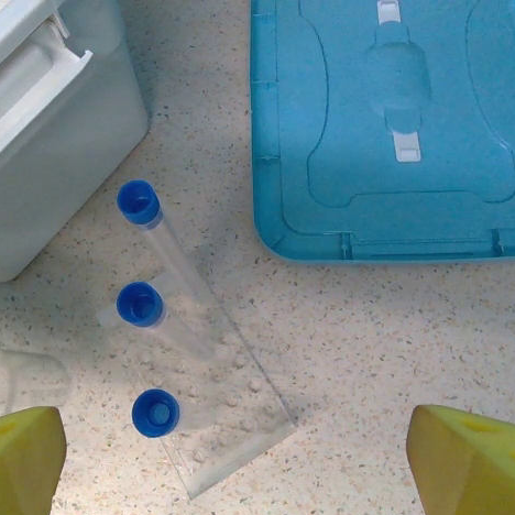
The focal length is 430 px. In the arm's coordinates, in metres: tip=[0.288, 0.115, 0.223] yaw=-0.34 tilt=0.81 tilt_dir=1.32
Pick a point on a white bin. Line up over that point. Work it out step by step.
White bin: at (10, 110)
Spot straight below the gripper: (261, 424)
Error right in the picture ≈ -0.120 m
Error up in the picture ≈ 0.152 m
Picture right, in the arm's axes = (cos(yaw), sin(yaw)) = (cos(-0.34), sin(-0.34)) = (0.943, -0.333)
Picture up, in the arm's axes = (-sin(yaw), cos(yaw)) = (0.333, 0.943)
Move = error right * picture right + error up * picture up = -0.120 * (0.943, -0.333) + 0.152 * (0.333, 0.943) = (-0.063, 0.183) m
Goal = tip + move = (0.288, 0.115) + (-0.063, 0.183) = (0.225, 0.298) m
Distance to move = sqrt((-0.063)^2 + 0.183^2) = 0.194 m
Lined up before moving (within 0.02 m)? 0.194 >= 0.02, so no
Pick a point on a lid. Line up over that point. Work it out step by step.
Lid: at (423, 142)
Spot straight below the gripper: (261, 424)
Error right in the picture ≈ 0.134 m
Error up in the picture ≈ 0.209 m
Picture right, in the arm's axes = (cos(yaw), sin(yaw)) = (cos(-0.34), sin(-0.34)) = (0.943, -0.333)
Picture up, in the arm's axes = (-sin(yaw), cos(yaw)) = (0.333, 0.943)
Move = error right * picture right + error up * picture up = 0.134 * (0.943, -0.333) + 0.209 * (0.333, 0.943) = (0.196, 0.152) m
Goal = tip + move = (0.288, 0.115) + (0.196, 0.152) = (0.484, 0.267) m
Distance to move = sqrt(0.196^2 + 0.152^2) = 0.248 m
Lined up before moving (within 0.02 m)? 0.248 >= 0.02, so no
